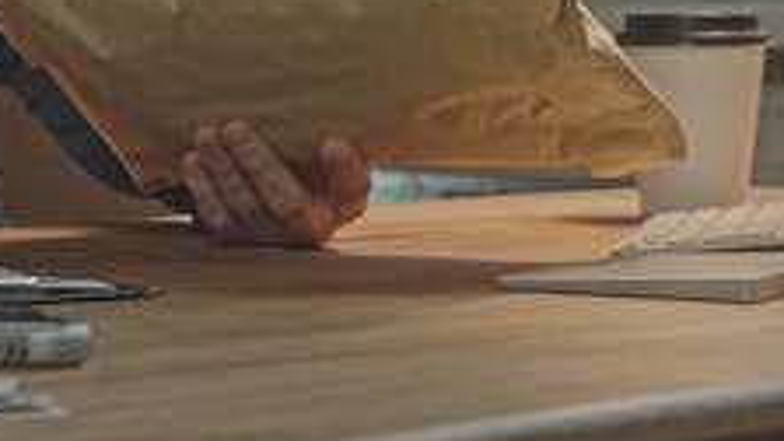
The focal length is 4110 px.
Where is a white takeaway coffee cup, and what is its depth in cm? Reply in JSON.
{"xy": [701, 103], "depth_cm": 231.1}
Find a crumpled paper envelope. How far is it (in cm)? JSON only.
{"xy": [323, 15], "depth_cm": 201.3}
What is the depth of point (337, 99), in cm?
208.3
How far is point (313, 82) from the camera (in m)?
2.07
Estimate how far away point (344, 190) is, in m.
2.15
